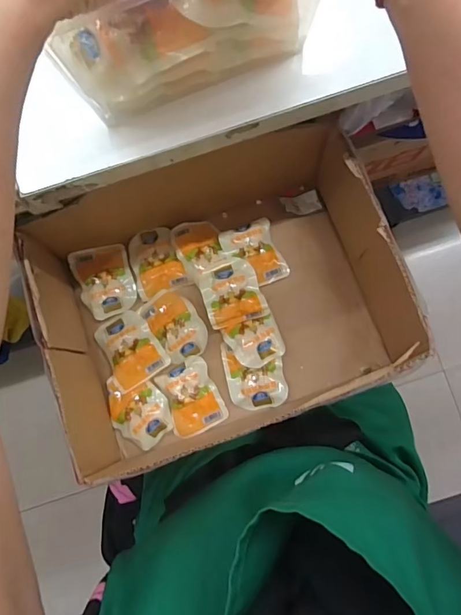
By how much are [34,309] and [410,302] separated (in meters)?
0.38

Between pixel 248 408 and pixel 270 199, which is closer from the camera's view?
pixel 248 408

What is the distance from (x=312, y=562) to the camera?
25.6 centimetres

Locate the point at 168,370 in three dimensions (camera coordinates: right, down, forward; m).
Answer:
(-0.079, 0.080, 0.547)

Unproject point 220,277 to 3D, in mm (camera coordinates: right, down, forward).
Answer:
(-13, -39, 549)

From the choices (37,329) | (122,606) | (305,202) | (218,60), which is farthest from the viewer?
(305,202)

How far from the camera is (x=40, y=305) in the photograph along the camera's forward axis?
0.44 meters

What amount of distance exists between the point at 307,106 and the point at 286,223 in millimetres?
258

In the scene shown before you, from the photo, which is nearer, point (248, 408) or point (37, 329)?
point (37, 329)

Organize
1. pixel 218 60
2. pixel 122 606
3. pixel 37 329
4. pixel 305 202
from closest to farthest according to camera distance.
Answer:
pixel 122 606 < pixel 218 60 < pixel 37 329 < pixel 305 202

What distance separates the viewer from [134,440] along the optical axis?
53.6 cm

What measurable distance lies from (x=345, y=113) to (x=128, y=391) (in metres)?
0.49

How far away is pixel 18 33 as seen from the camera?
0.576 ft

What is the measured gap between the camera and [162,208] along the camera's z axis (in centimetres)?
55.5

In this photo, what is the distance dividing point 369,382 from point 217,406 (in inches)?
8.06

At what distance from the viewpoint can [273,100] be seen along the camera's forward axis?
0.34m

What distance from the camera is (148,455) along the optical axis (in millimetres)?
534

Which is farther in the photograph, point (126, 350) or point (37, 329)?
point (126, 350)

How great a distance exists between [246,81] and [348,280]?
308 mm

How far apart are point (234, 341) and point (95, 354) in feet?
0.60

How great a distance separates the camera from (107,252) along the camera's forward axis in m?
0.58

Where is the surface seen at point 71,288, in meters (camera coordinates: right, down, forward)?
(-0.212, -0.025, 0.575)

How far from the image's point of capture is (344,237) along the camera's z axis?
0.57 metres
